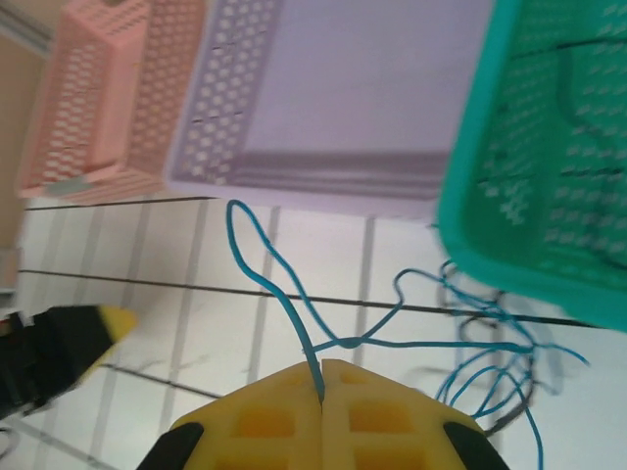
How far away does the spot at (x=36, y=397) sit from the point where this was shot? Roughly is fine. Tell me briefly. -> It's roughly 27 cm from the lens.
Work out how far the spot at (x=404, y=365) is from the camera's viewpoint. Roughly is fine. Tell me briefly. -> It's about 29 cm away.
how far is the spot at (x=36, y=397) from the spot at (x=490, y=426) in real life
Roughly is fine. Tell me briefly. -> The distance is about 31 cm.
